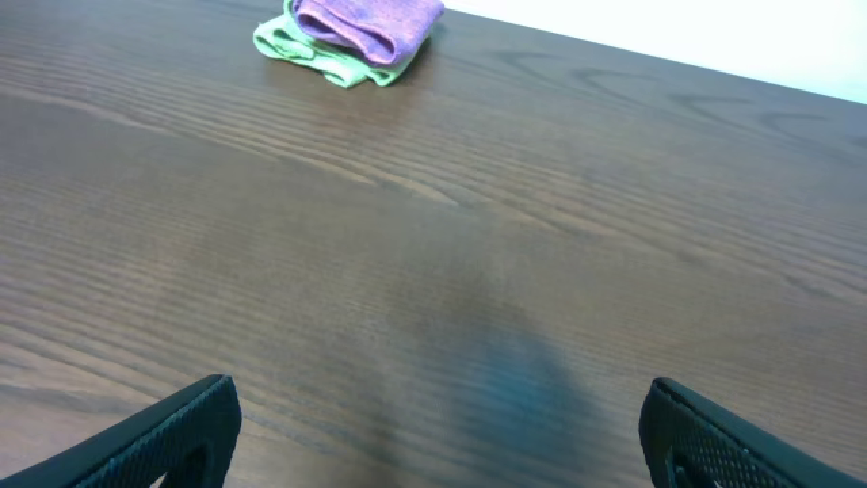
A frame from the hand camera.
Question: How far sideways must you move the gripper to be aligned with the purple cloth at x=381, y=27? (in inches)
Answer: Looks like 1.8 in left.

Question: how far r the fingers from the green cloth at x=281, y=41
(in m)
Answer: 0.395 m from the fingertips.

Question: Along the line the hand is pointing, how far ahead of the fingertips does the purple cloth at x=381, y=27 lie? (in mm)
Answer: Roughly 343 mm.

